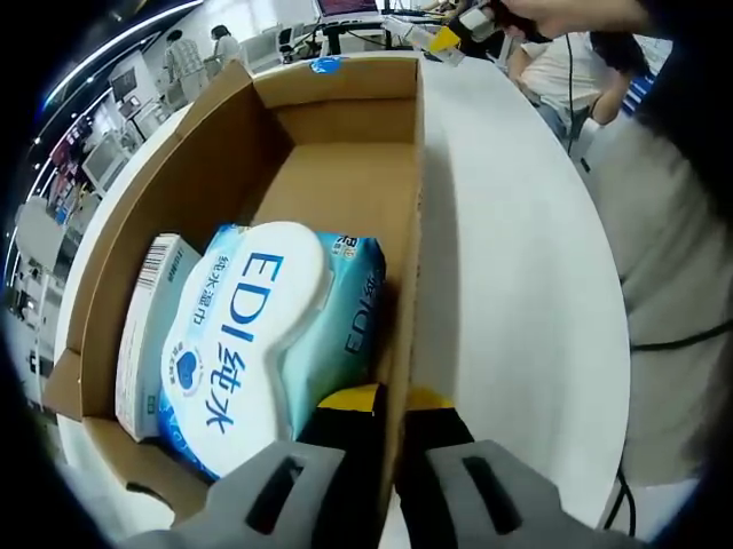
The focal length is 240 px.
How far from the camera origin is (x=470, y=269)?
0.486 ft

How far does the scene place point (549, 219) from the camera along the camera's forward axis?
6.42 inches

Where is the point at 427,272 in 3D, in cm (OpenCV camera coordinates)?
(3.0, -0.4, 14.9)

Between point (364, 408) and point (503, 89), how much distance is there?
0.496 metres

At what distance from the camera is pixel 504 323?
13.2 cm

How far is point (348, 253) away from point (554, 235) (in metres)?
0.166

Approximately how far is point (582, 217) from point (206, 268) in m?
0.286

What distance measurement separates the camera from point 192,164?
0.116 metres

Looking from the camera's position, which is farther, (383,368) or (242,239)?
(383,368)

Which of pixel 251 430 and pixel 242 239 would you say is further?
pixel 242 239

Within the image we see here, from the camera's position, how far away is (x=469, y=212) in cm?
16.8

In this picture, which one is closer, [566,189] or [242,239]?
[242,239]

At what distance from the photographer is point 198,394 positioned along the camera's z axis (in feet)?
0.218

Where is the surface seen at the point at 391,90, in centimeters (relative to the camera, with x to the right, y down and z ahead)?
(0.9, -15.3, 15.3)

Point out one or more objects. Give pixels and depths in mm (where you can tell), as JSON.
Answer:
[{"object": "white bench", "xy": [515, 263], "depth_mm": 148}, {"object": "box", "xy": [229, 172], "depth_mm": 155}, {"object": "small white carton", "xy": [149, 332]}, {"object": "blue-and-white wipes pack", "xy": [247, 343], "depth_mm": 75}]

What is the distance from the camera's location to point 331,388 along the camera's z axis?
0.087m

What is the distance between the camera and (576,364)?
114 millimetres

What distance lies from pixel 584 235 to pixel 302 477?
24.7 cm
